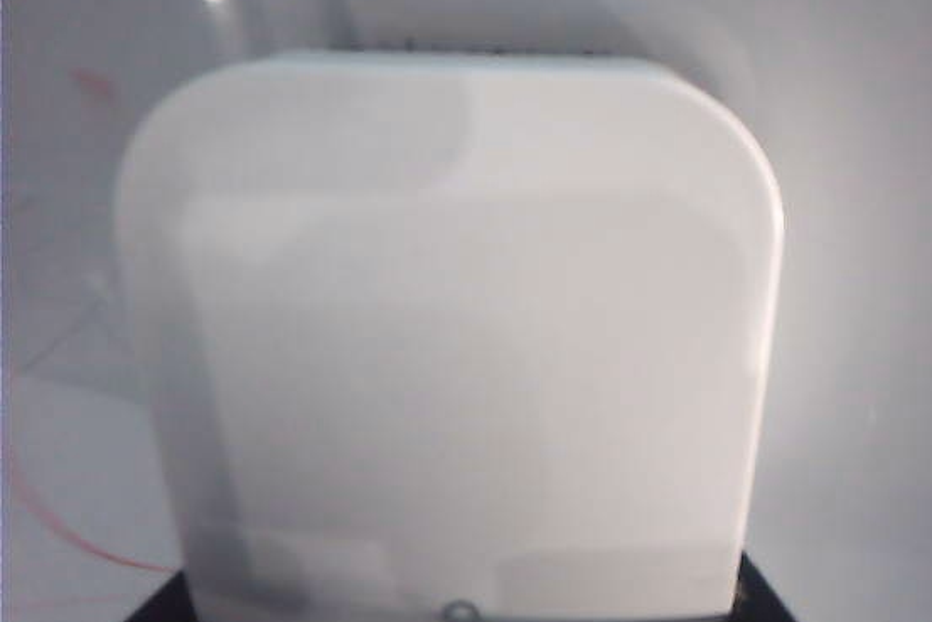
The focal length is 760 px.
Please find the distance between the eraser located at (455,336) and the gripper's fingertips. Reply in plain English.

From the end effector fingertips to the eraser located at (455,336) it is 36 millimetres.

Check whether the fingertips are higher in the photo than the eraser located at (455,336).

No.

